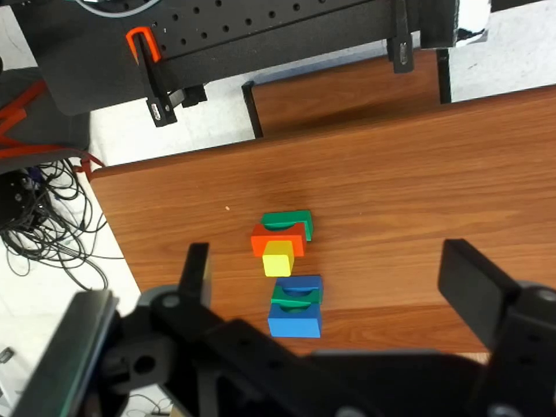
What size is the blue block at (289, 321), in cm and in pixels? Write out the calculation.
Physical span ~ 6.4 cm
Edges: (267, 321), (321, 321)
Span in pixels = 321 - 267 = 54 px
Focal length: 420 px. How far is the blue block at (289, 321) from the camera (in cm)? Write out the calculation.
Distance = focal length * physical span / span in pixels = 420 * 6.4 / 54 = 49.8 cm
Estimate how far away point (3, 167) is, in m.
1.266
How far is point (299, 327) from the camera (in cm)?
50.5
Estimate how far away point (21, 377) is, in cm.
230.4
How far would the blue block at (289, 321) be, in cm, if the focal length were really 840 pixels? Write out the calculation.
Distance = focal length * physical span / span in pixels = 840 * 6.4 / 54 = 99.6 cm
